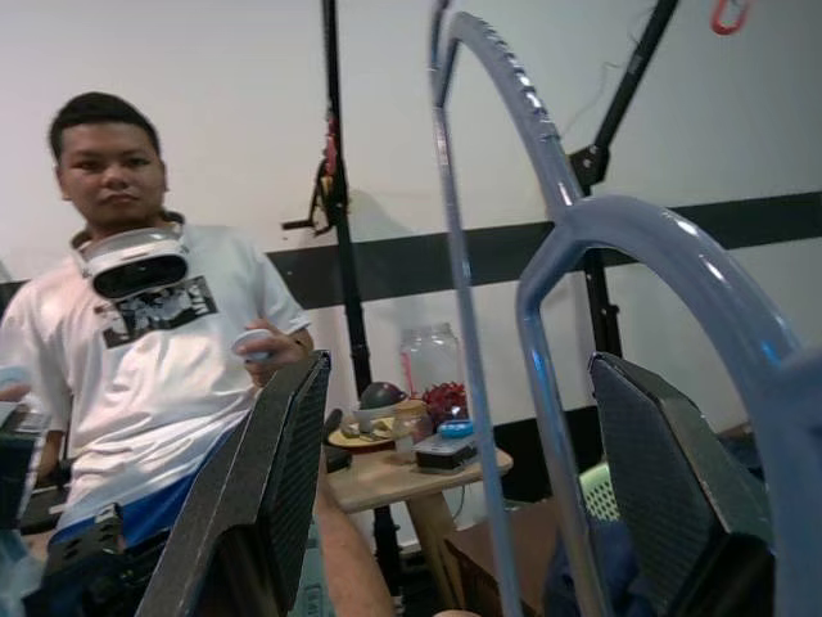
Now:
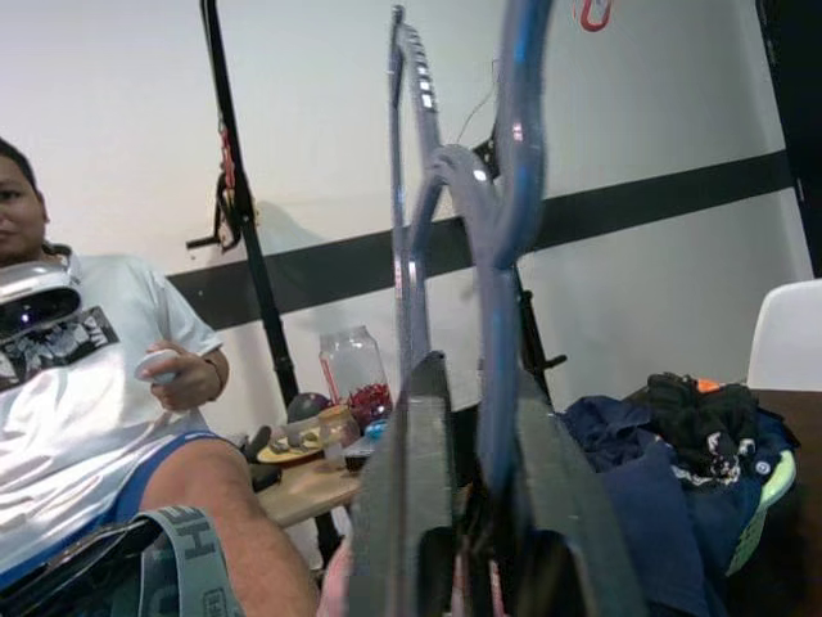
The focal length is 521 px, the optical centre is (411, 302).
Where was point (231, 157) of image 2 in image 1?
[334, 145]
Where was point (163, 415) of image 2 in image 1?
[250, 389]
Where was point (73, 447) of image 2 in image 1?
[170, 409]
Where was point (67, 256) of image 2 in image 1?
[180, 224]
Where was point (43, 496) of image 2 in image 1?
[141, 449]
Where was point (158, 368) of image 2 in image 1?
[254, 346]
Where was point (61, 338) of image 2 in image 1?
[167, 303]
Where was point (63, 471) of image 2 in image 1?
[159, 428]
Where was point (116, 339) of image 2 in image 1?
[215, 310]
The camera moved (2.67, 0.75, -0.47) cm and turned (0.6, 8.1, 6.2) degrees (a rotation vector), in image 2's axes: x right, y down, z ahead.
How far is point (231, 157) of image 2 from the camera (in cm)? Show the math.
In image 1: (334, 145)
Lens distortion: small
With the camera's turn undone = (334, 145) rotated by (-0.6, -8.1, -6.2) degrees = (240, 159)
Disparity in x = 240 - 231 = 9 px, too small to triangulate
Depth: about 137.5 cm
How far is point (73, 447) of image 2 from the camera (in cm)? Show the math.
In image 1: (170, 409)
Lens distortion: small
With the camera's turn undone = (170, 409) rotated by (-0.6, -8.1, -6.2) degrees = (88, 455)
Disparity in x = 88 - 73 = 15 px
Pixels from centre = 88 - 411 = -323 px
Depth = (focal length * move right - pixels from centre * move ahead) / disparity = (521 * 2.67 - (-323) * (-0.47)) / 15 = (1391.07 - 151.81) / 15 = 1239.26 / 15 = 82.6 cm
